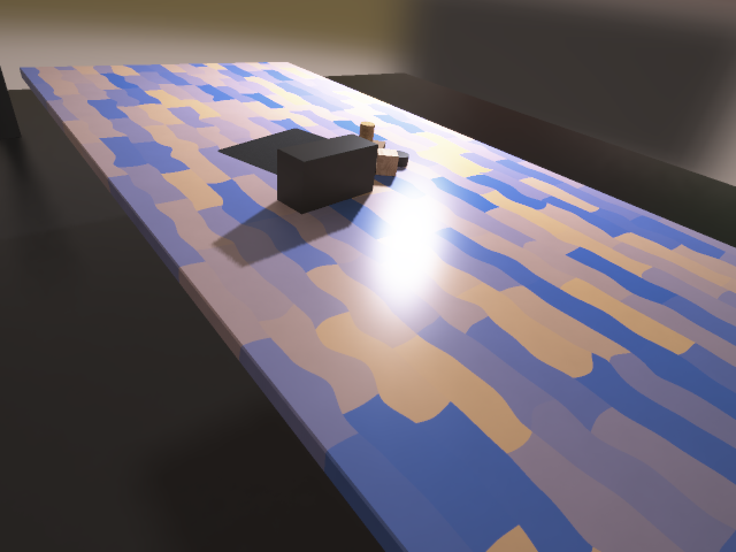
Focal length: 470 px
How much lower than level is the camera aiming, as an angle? 34°.
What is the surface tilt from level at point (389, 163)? 90°.
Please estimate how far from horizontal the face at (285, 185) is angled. 90°.
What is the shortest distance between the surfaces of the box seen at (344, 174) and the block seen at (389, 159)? 0.064 m.
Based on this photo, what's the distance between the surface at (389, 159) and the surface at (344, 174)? 0.165 m.
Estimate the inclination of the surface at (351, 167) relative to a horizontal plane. 90°.
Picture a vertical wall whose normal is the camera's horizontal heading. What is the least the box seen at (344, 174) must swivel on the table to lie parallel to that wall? 46°.
